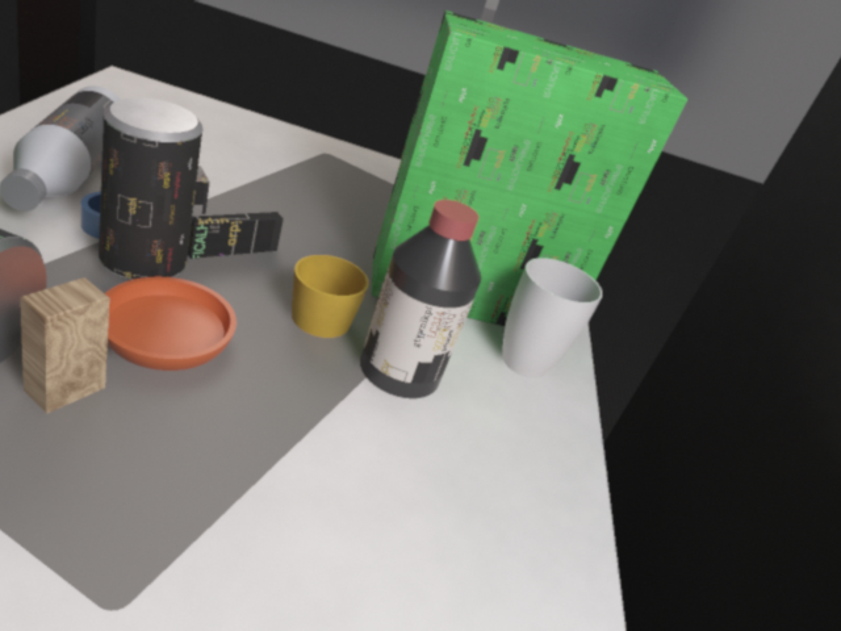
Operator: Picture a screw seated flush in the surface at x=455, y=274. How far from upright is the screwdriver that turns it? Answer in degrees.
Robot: 56 deg
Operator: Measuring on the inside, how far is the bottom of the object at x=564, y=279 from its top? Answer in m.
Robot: 0.079 metres
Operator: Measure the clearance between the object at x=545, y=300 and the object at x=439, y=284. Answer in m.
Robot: 0.054 metres
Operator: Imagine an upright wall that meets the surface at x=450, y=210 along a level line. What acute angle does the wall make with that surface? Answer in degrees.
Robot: 88 deg
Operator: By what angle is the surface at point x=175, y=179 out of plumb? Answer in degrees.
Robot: 0 deg
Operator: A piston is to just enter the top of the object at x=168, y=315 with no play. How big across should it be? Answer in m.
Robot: 0.085 metres
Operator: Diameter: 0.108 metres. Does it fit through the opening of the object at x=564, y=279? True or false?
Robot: false
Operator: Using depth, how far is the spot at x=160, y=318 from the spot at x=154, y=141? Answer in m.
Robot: 0.122 metres
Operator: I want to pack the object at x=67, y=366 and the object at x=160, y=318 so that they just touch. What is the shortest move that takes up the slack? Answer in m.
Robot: 0.019 metres
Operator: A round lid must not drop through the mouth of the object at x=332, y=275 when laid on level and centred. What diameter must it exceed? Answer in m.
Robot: 0.053 metres
